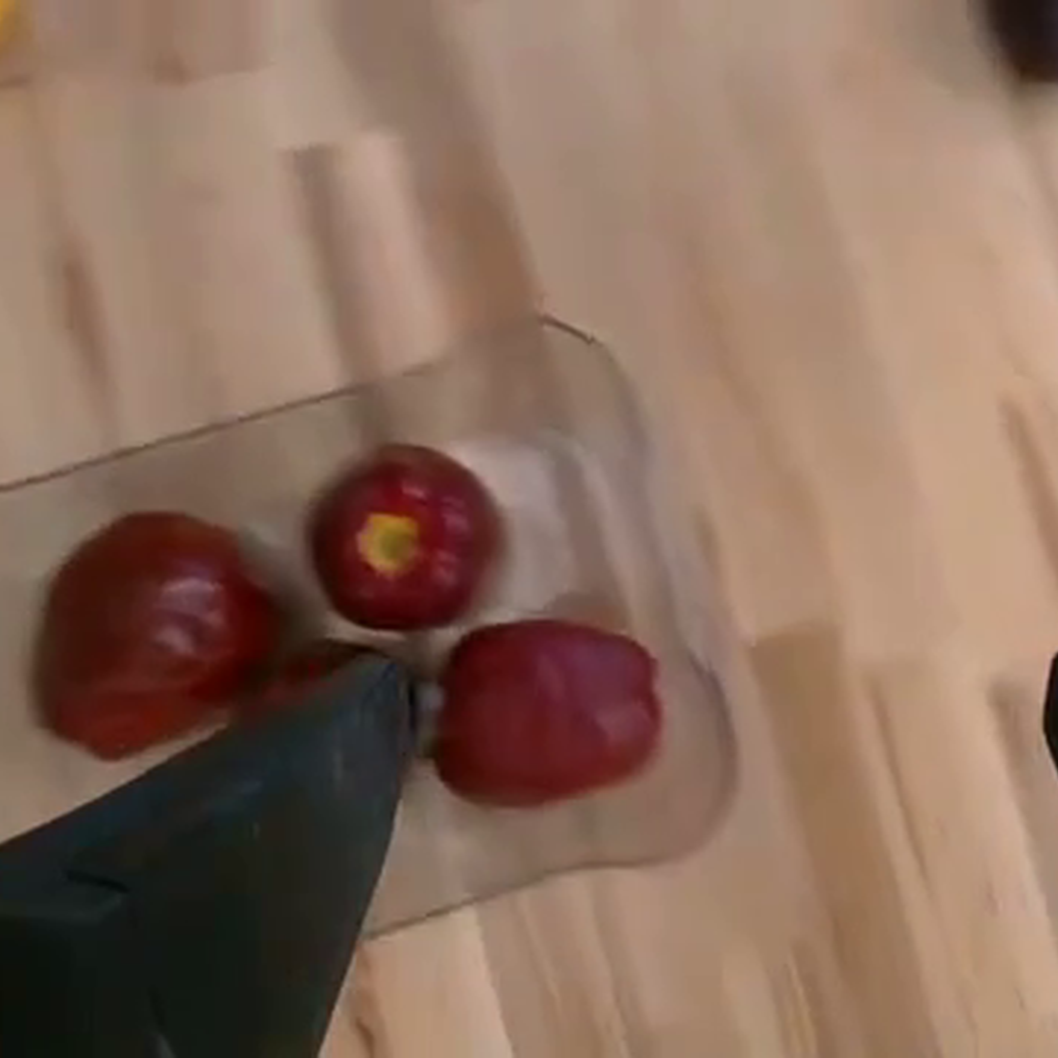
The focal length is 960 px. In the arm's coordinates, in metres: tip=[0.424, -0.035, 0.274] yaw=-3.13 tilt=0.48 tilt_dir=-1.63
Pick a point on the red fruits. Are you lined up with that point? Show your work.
Red fruits: at (404, 536)
Spot straight below the gripper: (663, 666)
Error right in the picture: about -0.085 m
Error up in the picture: about 0.042 m
Picture right, in the arm's axes = (cos(yaw), sin(yaw)) = (cos(-3.13), sin(-3.13)) = (-1.000, -0.012)
Picture up, in the arm's axes = (-sin(yaw), cos(yaw)) = (0.012, -1.000)
Move = error right * picture right + error up * picture up = -0.085 * (-1.000, -0.012) + 0.042 * (0.012, -1.000) = (0.086, -0.041) m
Goal = tip + move = (0.424, -0.035) + (0.086, -0.041) = (0.510, -0.076) m
Distance to move = sqrt(0.086^2 + (-0.041)^2) = 0.095 m
Lined up (within 0.02 m)? 0.095 >= 0.02, so no
